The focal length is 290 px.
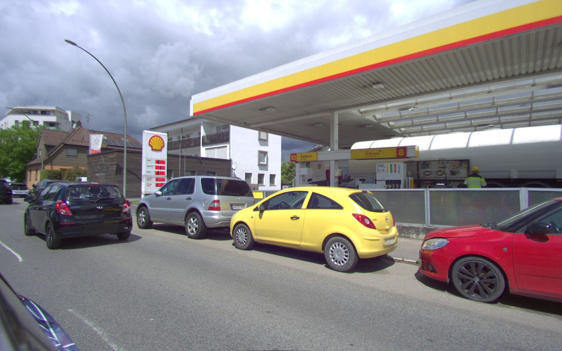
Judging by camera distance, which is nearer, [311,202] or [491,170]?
[311,202]

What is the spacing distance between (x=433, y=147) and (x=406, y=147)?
6.05 feet

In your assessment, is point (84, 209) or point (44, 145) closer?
point (84, 209)

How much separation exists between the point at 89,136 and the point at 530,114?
4804cm

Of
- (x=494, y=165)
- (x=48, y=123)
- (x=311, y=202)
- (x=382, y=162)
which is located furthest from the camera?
(x=48, y=123)

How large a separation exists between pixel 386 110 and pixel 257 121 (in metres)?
7.09

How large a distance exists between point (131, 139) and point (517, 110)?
4957cm

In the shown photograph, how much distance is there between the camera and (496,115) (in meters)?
15.9

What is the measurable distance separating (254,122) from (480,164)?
1133 centimetres

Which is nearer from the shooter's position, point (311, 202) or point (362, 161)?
point (311, 202)

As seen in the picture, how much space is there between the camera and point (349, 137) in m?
22.3

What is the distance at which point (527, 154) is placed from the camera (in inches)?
427

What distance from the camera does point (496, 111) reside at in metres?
15.9

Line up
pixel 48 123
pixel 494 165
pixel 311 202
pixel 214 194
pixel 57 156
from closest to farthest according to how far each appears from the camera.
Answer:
pixel 311 202 → pixel 214 194 → pixel 494 165 → pixel 57 156 → pixel 48 123

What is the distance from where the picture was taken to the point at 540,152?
418 inches

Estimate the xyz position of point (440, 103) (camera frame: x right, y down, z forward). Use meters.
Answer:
(7.68, -3.22, 13.69)

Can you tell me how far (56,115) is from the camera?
77.8 metres

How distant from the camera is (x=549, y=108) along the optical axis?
14.6 meters

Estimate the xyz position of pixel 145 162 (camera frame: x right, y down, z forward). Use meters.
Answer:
(-9.32, -0.86, 20.69)

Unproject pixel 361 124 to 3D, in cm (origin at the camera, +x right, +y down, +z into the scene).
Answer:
(526, -299, 1806)

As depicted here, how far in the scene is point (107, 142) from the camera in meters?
43.6

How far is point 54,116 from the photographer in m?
77.2

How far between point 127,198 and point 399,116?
15.3 meters
